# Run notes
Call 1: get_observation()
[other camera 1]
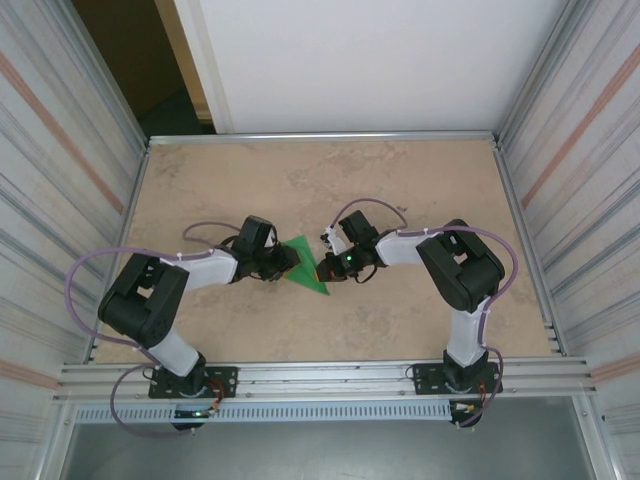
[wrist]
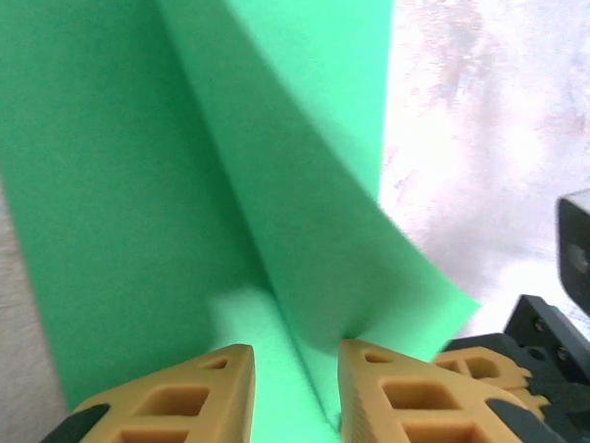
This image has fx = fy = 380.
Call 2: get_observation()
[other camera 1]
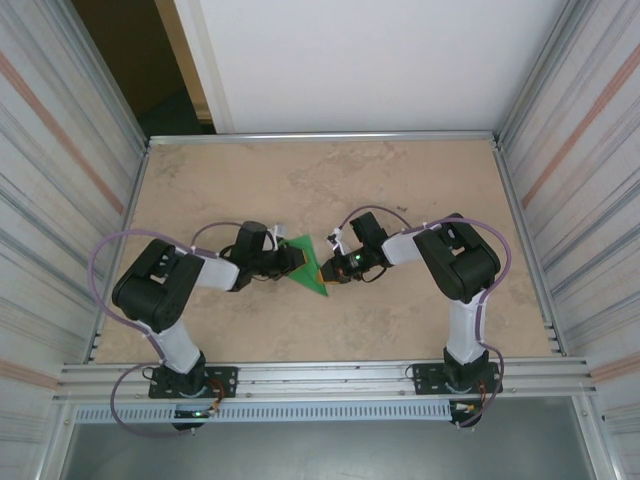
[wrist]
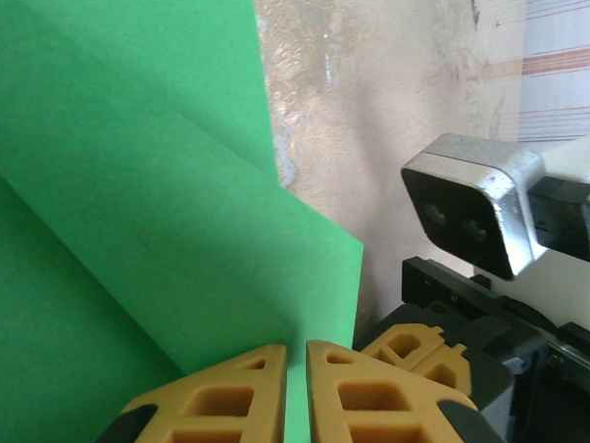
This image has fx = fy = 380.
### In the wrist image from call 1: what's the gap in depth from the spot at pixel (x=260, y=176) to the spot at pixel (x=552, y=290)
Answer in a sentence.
From the viewpoint, the spot at pixel (x=552, y=290) is farther than the spot at pixel (x=260, y=176) by approximately 25.0 centimetres.

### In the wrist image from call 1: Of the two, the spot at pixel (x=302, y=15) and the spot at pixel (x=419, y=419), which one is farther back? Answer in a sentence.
Ranking the spot at pixel (x=302, y=15) and the spot at pixel (x=419, y=419) by depth, the farther comes out as the spot at pixel (x=302, y=15).

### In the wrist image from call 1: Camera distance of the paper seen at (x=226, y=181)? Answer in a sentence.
The paper seen at (x=226, y=181) sits 9.0 centimetres from the camera.

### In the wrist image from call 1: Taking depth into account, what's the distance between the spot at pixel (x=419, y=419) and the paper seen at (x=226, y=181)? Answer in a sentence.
The Euclidean distance from the spot at pixel (x=419, y=419) to the paper seen at (x=226, y=181) measures 6.2 centimetres.

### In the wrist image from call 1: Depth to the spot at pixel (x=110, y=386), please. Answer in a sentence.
Seen from the camera, the spot at pixel (x=110, y=386) lies at a depth of 8.4 centimetres.

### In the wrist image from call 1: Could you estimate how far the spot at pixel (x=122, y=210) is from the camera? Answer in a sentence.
The image puts the spot at pixel (x=122, y=210) at a depth of 7.6 centimetres.

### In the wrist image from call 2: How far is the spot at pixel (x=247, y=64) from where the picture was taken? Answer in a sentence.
The depth at the spot at pixel (x=247, y=64) is 9.9 centimetres.

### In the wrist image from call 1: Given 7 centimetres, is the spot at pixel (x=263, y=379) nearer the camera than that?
No

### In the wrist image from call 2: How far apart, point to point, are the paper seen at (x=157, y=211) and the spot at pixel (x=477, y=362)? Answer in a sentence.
Between the paper seen at (x=157, y=211) and the spot at pixel (x=477, y=362), the distance is 11.3 centimetres.

